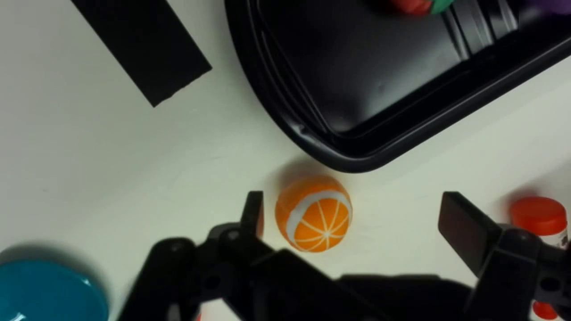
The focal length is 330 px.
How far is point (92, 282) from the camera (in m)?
0.269
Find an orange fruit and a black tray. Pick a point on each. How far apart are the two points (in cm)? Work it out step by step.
Orange fruit: at (314, 208), depth ≈ 21.3 cm
Black tray: at (367, 75), depth ≈ 22.6 cm
Offset across the image ≈ 9.8 cm
Depth offset = 22.6 − 21.3 = 1.3 cm
Distance = √(offset across the image² + depth offset²) = √(9.8² + 1.3²) = 9.9 cm
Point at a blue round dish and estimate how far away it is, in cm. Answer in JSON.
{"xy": [48, 293], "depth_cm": 27.1}
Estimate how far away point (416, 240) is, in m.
0.278
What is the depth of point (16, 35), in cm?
20.9
